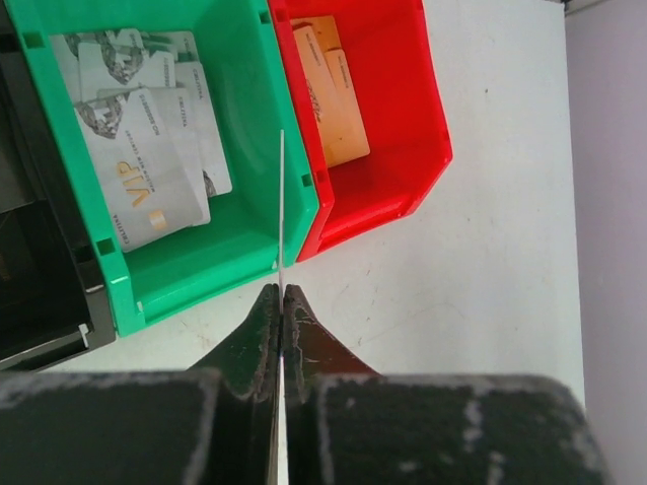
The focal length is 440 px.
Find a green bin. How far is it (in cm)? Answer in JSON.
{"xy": [214, 256], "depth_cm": 26.5}
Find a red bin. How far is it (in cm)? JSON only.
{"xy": [372, 190], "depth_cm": 33.3}
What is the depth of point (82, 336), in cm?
22.3
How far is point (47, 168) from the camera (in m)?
0.181
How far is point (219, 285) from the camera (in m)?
0.267
